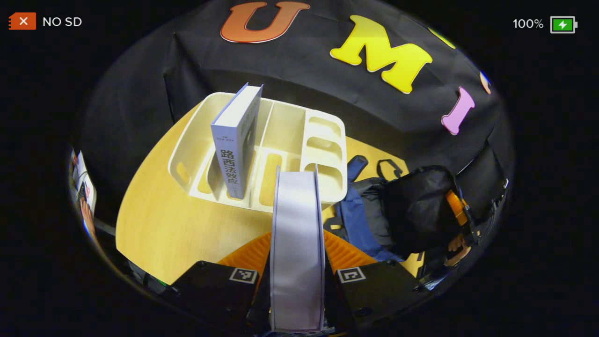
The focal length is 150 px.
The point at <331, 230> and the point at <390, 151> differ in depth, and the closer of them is the point at <331, 230>.
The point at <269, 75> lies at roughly 0.420 m from the camera.
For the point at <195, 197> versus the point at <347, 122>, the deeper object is the point at <347, 122>.
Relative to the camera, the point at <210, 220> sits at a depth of 0.280 m.
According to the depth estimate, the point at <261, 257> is 0.088 m from the camera.
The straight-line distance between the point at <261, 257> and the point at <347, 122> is 0.589 m.
